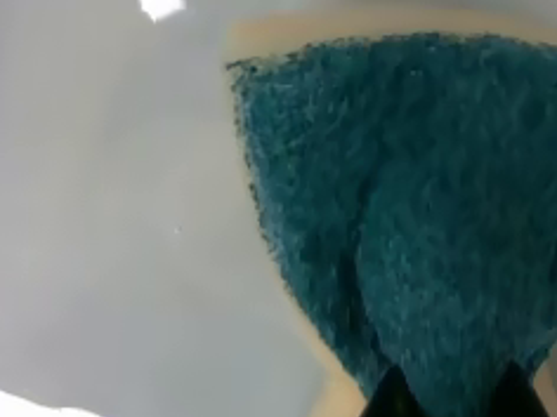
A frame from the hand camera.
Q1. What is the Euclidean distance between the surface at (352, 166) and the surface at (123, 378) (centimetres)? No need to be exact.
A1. about 6 cm

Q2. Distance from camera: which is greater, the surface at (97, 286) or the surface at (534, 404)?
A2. the surface at (97, 286)

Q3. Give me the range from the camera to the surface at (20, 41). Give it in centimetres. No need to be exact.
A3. about 13 cm

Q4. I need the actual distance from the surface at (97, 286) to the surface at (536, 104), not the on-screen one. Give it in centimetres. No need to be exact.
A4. about 8 cm

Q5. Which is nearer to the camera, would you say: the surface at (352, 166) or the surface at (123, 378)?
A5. the surface at (352, 166)

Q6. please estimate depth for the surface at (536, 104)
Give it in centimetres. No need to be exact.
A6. about 9 cm

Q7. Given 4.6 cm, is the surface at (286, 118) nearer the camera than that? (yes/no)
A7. no

